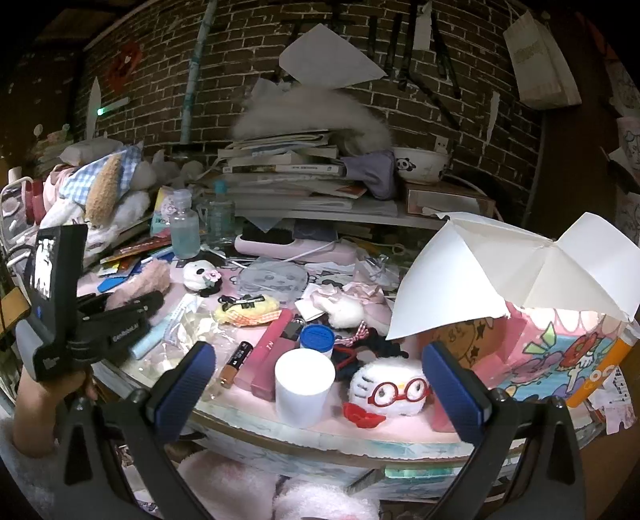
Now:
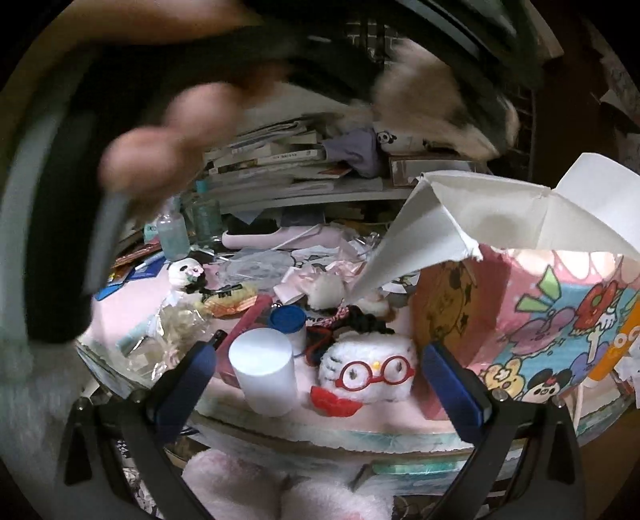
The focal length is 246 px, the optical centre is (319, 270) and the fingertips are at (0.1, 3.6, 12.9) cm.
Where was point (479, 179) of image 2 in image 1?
[493, 227]
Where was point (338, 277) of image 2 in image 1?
[357, 299]
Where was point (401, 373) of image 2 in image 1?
[419, 392]
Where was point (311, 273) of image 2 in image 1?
[332, 293]
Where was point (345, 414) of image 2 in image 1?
[370, 426]
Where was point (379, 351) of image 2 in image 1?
[404, 374]
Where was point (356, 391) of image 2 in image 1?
[383, 406]
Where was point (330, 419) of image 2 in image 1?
[355, 430]
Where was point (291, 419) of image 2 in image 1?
[319, 430]
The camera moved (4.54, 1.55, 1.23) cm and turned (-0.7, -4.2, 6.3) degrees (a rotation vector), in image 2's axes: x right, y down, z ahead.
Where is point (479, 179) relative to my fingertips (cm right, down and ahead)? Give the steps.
Match in image 1: (493, 227)
Lens distortion: too large to triangulate
Estimated depth ≈ 17.7 cm
Right of the camera ≈ 14.5 cm
Down from the camera ≈ -8.3 cm
From the fingertips = (right, down, depth) − fingertips = (14.5, -8.3, 17.7) − (0.1, 3.6, 12.9) = (14.4, -11.9, 4.8) cm
Is that point where the fingertips would close? no
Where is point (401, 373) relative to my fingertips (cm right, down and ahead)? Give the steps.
Match in image 1: (419, 392)
Lens distortion: too large to triangulate
Estimated depth ≈ 14.2 cm
Right of the camera ≈ 5.2 cm
Down from the camera ≈ 6.6 cm
From the fingertips = (right, down, depth) − fingertips = (5.2, 6.6, 14.2) − (0.1, 3.6, 12.9) = (5.1, 3.0, 1.3) cm
Is that point where the fingertips would close? no
